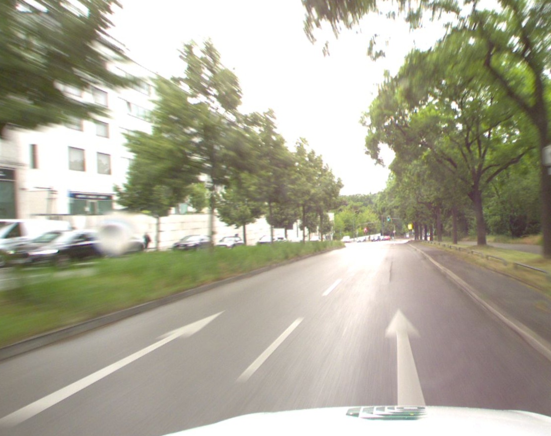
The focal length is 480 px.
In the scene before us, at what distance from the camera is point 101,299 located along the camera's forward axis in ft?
30.7

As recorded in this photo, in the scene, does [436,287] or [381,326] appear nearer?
[381,326]

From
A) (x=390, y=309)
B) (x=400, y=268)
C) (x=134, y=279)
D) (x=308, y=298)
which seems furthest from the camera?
(x=400, y=268)

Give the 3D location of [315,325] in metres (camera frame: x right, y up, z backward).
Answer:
(0.66, -1.62, -7.44)

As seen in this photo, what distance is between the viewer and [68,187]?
44.5 metres

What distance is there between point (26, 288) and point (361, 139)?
54.4ft

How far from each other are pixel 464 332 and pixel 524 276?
5.59 m

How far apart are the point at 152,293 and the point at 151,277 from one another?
80 cm

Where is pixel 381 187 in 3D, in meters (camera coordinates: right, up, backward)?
(13.71, 3.86, -59.98)

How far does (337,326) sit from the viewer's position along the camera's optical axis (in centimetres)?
725

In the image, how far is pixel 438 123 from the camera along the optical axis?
28.0 metres

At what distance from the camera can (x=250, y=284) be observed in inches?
547

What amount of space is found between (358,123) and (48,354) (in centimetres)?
1948

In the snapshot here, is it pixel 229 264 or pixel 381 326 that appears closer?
pixel 381 326

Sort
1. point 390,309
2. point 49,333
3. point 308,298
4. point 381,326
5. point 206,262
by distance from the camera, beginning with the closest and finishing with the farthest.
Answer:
point 381,326 → point 49,333 → point 390,309 → point 308,298 → point 206,262

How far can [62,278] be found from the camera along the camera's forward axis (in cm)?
947

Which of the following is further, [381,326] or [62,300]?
[62,300]

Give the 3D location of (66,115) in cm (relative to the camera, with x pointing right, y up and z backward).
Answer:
(-311, 157, -843)

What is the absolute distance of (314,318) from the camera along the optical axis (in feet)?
26.2

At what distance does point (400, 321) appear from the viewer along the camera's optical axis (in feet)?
24.1

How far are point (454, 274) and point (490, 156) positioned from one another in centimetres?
1700

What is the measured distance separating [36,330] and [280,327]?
3.38m

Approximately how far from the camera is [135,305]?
996 cm
